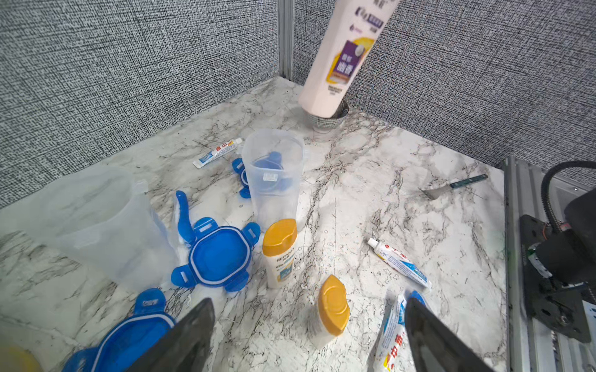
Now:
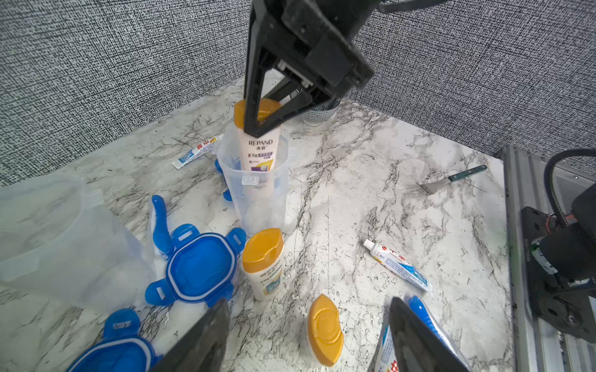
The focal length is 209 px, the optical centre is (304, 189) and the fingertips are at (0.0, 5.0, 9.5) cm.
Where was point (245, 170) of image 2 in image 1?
[265, 168]
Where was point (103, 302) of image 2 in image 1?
[136, 280]
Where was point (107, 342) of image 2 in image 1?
[138, 316]
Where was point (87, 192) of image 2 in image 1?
[135, 181]
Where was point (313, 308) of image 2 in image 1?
[323, 286]
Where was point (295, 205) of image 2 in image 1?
[304, 205]
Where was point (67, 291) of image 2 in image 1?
[111, 265]
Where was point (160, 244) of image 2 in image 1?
[184, 233]
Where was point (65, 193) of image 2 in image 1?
[102, 185]
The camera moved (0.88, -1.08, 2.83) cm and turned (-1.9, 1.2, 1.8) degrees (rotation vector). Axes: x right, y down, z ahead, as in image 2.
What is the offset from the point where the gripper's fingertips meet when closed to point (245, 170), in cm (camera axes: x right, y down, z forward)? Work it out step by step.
Same point in image 1: (265, 168)
Lens distortion: small
With the camera's turn undone = (265, 168) rotated by (1.9, -1.2, -1.8) degrees = (260, 162)
Disparity in x = 260 - 245 = 15 px
Pixels from centre = 260 - 304 = -44 px
Depth = (focal length * move right - pixels from centre * move ahead) / disparity = (209 * 0.88 - (-44) * 2.83) / 15 = (183.92 - (-124.52)) / 15 = 308.44 / 15 = 20.6 cm
Right of the camera ≈ -5.9 cm
Down from the camera ≈ -1.7 cm
From the fingertips = (right, down, depth) - fingertips = (-5.9, -1.7, 20.6) - (0.0, 5.0, 9.5) = (-5.9, -6.7, 11.1) cm
Between the fingers? no
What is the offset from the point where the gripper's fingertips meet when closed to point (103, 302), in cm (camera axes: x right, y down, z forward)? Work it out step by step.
Same point in image 1: (136, 280)
Lens distortion: small
With the camera's turn undone = (136, 280) rotated by (1.9, -1.2, -1.8) degrees = (134, 279)
Disparity in x = 134 - 103 = 31 px
Pixels from centre = 134 - 304 = -170 px
Depth = (focal length * move right - pixels from centre * move ahead) / disparity = (209 * 0.88 - (-170) * 2.83) / 31 = (183.92 - (-481.1)) / 31 = 665.02 / 31 = 21.5 cm
Right of the camera ≈ -20.9 cm
Down from the camera ≈ 11.0 cm
From the fingertips = (right, down, depth) - fingertips = (-20.9, 11.0, 21.5) - (0.0, 5.0, 9.5) = (-20.9, 6.0, 12.0) cm
Between the fingers? no
